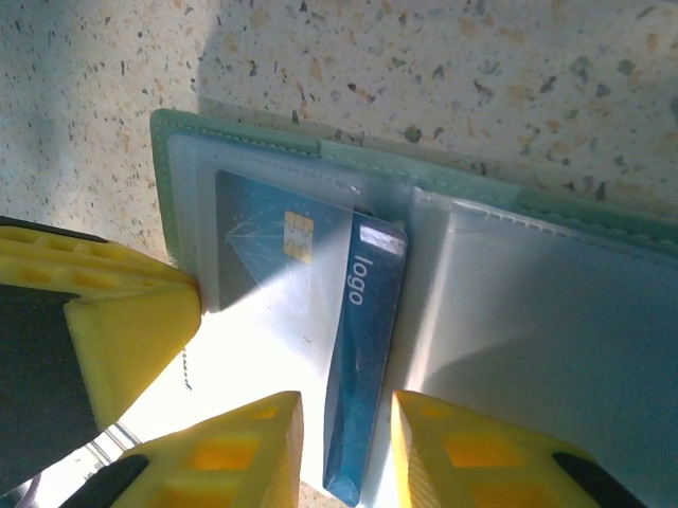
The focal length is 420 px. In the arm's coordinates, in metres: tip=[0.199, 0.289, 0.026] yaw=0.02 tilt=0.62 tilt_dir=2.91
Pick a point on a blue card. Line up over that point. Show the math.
Blue card: pixel (366, 339)
Going straight down, the gripper lands at: (366, 393)
Gap right in the picture ≈ 0.000 m
Gap up in the picture ≈ 0.015 m
Picture right, in the arm's axes = (cos(yaw), sin(yaw)) = (cos(0.02), sin(0.02)) = (1.000, 0.020)
Picture up, in the arm's axes = (-sin(yaw), cos(yaw)) = (-0.020, 1.000)
Move = gap right * picture right + gap up * picture up = 0.000 * (1.000, 0.020) + 0.015 * (-0.020, 1.000) = (0.000, 0.015) m
New position = tip + move = (0.199, 0.289) + (0.000, 0.015) = (0.199, 0.304) m
Distance to move = sqrt(0.000^2 + 0.015^2) = 0.015 m
Lined up before the move (within 0.02 m)? 0.015 < 0.02, so yes
